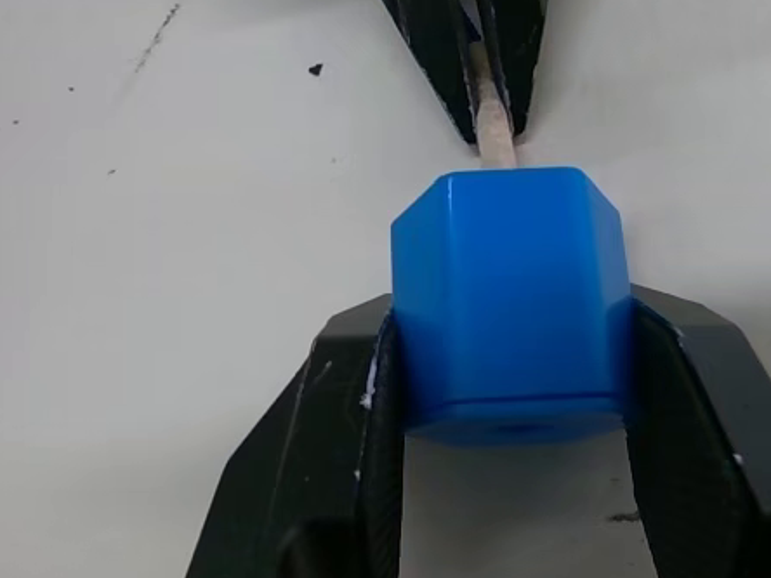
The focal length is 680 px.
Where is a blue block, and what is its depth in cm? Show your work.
Pixel: (509, 294)
Edge pixels: (395, 311), (631, 301)
Apparent size = sqrt((631 - 395)^2 + (311 - 301)^2) = 236 px
True size ≈ 2.9 cm
Distance = focal length * true size / apparent size = 680 * 2.9 / 236 = 8.4 cm
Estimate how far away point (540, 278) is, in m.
0.08
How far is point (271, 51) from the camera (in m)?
0.12
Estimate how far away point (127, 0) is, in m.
0.13
